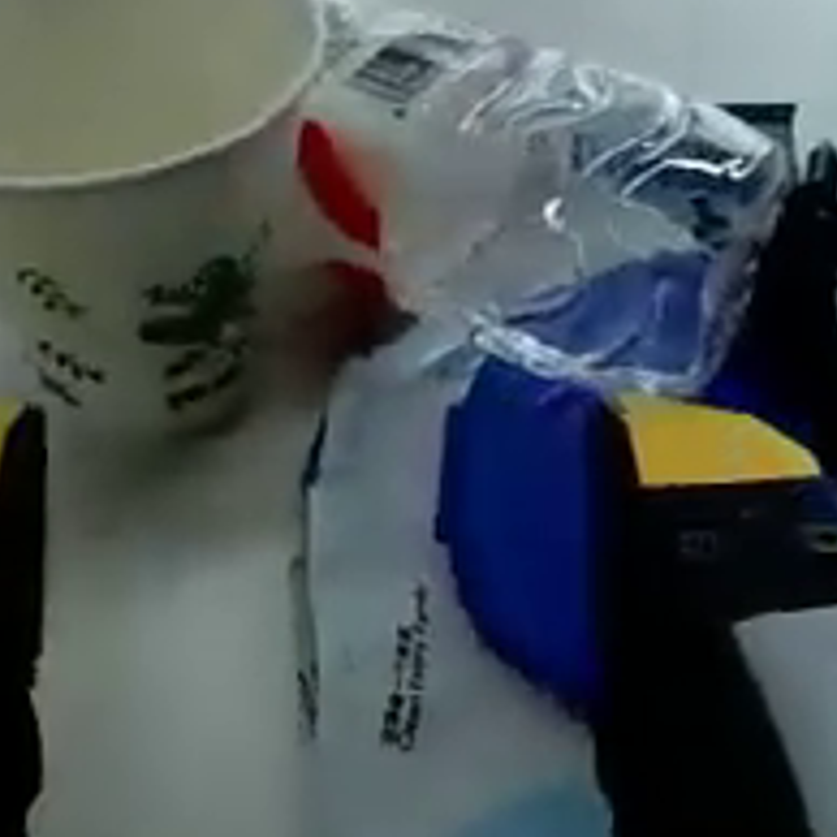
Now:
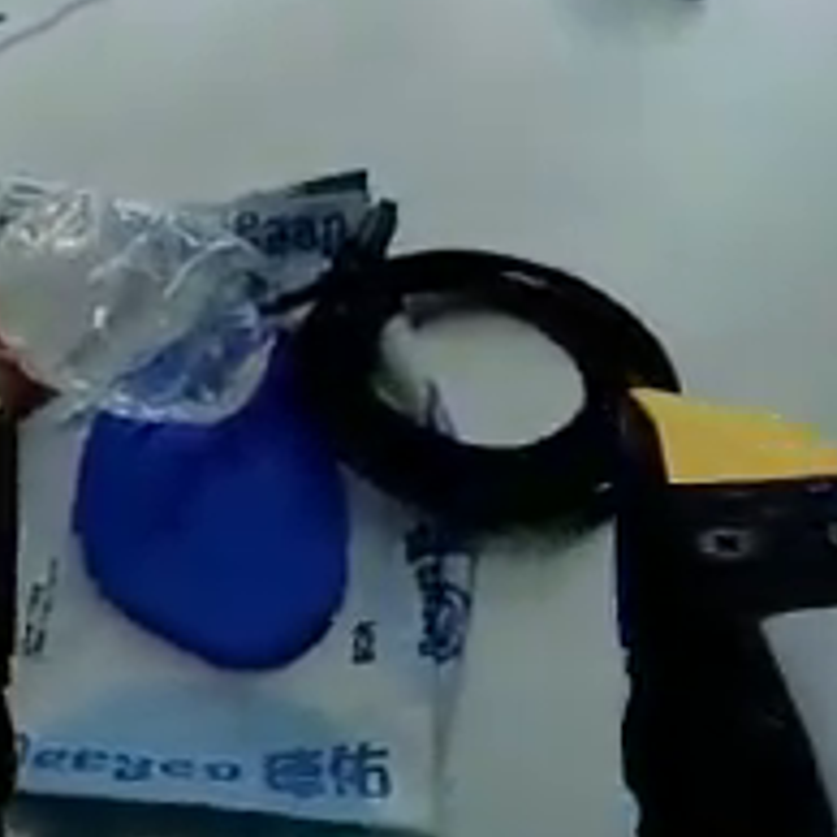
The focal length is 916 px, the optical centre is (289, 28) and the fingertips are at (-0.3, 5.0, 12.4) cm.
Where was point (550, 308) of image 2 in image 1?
out of view
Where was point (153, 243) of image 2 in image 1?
[645, 139]
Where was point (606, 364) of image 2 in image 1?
out of view
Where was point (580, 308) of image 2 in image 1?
out of view
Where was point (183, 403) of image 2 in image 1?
[633, 362]
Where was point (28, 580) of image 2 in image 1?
[384, 620]
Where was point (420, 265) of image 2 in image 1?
out of view
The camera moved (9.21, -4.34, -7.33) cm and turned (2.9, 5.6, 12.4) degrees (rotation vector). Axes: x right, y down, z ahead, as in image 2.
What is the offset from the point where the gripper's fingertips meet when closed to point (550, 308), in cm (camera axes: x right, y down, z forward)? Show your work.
Same point in image 1: out of view, so can't triangulate
Depth by eye ≈ 27.2 cm
Right of the camera ≈ 8.2 cm
Down from the camera ≈ 8.8 cm
From the fingertips = (right, down, depth) − fingertips = (8.2, 8.8, 27.2) − (-0.3, 5.0, 12.4) = (8.5, 3.8, 14.8) cm
Between the fingers? no
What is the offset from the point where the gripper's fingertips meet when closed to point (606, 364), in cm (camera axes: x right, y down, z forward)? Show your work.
Same point in image 1: out of view, so can't triangulate
Depth by eye ≈ 25.0 cm
Right of the camera ≈ 9.5 cm
Down from the camera ≈ 10.1 cm
From the fingertips = (right, down, depth) − fingertips = (9.5, 10.1, 25.0) − (-0.3, 5.0, 12.4) = (9.8, 5.1, 12.6) cm
Between the fingers? no
